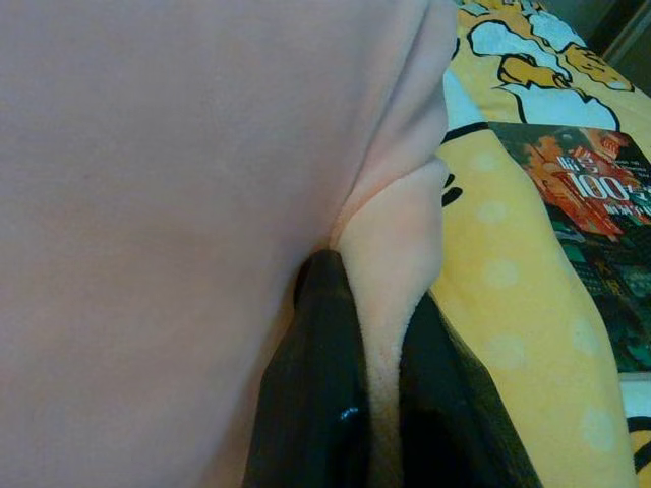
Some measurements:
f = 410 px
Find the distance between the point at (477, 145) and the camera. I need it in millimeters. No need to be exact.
~177 millimeters.
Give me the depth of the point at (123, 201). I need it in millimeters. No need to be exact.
~67 millimeters.
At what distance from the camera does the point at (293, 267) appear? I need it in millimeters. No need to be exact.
~89 millimeters.
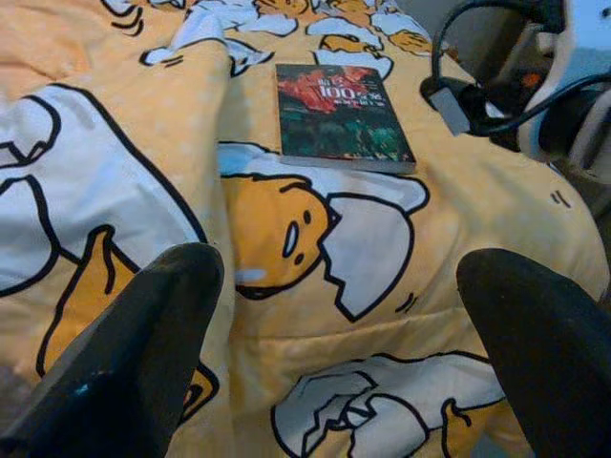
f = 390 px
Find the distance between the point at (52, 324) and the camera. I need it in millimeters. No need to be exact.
~277 millimeters.
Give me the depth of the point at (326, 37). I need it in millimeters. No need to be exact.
~632 millimeters.
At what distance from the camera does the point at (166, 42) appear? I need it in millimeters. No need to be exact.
~429 millimeters.
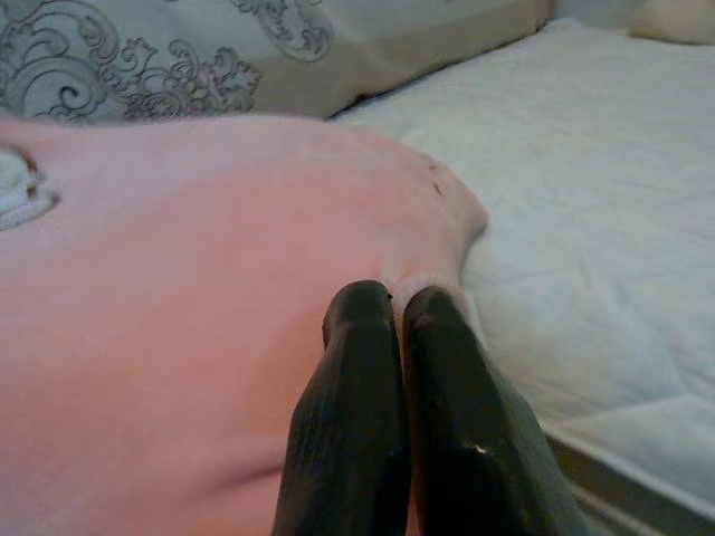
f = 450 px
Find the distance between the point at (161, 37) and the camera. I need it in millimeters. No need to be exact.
~472 millimeters.
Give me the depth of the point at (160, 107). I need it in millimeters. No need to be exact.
~476 millimeters.
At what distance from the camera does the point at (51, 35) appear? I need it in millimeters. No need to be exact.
~421 millimeters.
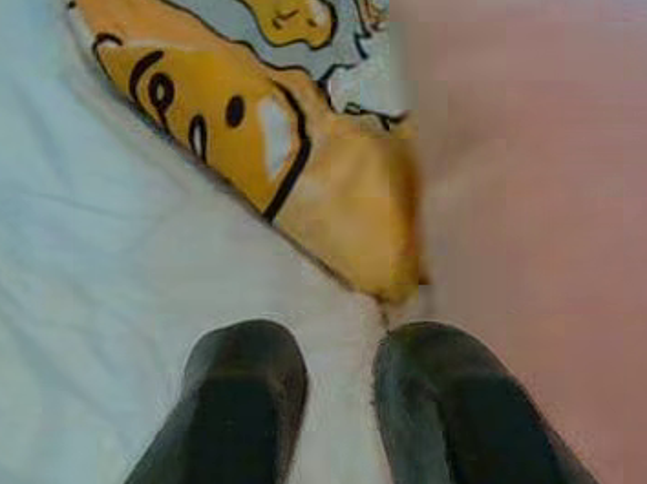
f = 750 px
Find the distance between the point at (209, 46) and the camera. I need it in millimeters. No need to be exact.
~382 millimeters.
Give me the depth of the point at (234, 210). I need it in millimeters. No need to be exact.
~346 millimeters.
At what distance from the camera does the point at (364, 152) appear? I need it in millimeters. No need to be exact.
~381 millimeters.
